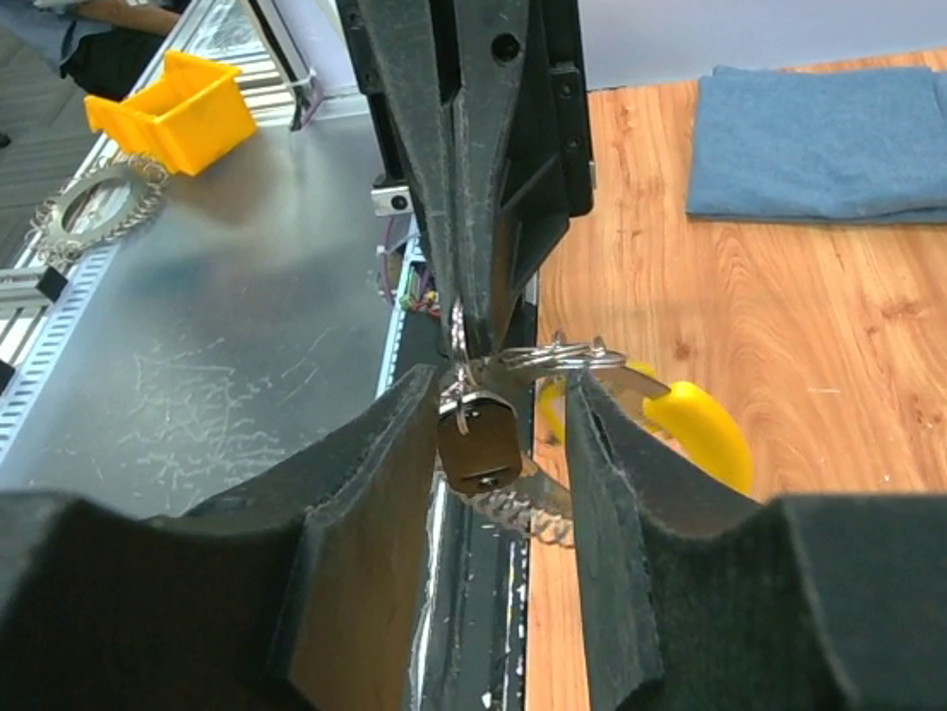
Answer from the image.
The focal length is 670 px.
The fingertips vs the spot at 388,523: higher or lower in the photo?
higher

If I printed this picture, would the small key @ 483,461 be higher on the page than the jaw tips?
no

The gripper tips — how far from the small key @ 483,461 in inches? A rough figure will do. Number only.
1

